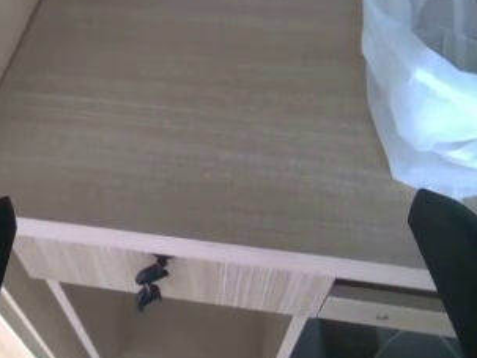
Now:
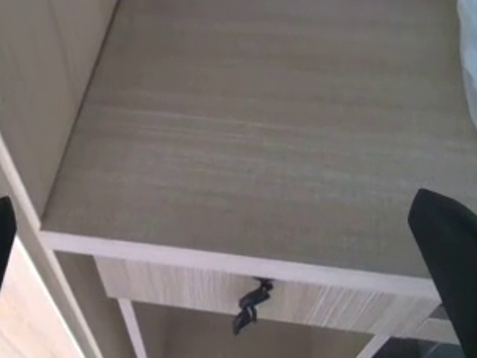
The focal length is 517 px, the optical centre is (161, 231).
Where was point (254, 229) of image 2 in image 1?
[145, 206]
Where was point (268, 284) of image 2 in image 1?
[163, 261]
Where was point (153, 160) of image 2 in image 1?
[57, 141]
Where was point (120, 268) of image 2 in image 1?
[33, 247]
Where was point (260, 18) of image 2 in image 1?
[178, 7]
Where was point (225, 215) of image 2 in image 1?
[119, 193]
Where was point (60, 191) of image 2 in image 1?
out of view
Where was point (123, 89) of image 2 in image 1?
[38, 75]
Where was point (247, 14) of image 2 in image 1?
[166, 4]
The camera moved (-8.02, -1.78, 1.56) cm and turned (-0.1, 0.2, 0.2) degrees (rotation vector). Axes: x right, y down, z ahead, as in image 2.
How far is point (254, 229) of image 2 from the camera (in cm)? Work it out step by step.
Same point in image 1: (145, 206)
Lens distortion: small
With the camera's turn undone = (145, 206) rotated by (0.1, -0.2, -0.2) degrees = (143, 205)
Disparity in x = 143 − 254 = -111 px
Pixels from centre = 143 − 161 = -18 px
Depth = (focal length × move right − pixels from centre × move ahead) / disparity = (517 × (-8.02) − (-18) × 1.56) / (-111) = (-4146.34 − (-28.08)) / (-111) = -4118.26 / (-111) = 37.1 cm
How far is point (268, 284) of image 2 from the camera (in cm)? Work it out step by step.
Same point in image 1: (163, 261)
Lens distortion: small
With the camera's turn undone = (163, 261) rotated by (0.1, -0.2, -0.2) degrees = (161, 260)
Disparity in x = 161 − 268 = -107 px
Pixels from centre = 161 − 161 = 0 px
Depth = (focal length × move right − pixels from centre × move ahead) / disparity = (517 × (-8.02) − 0 × 1.56) / (-107) = (-4146.34 − 0) / (-107) = -4146.34 / (-107) = 38.8 cm
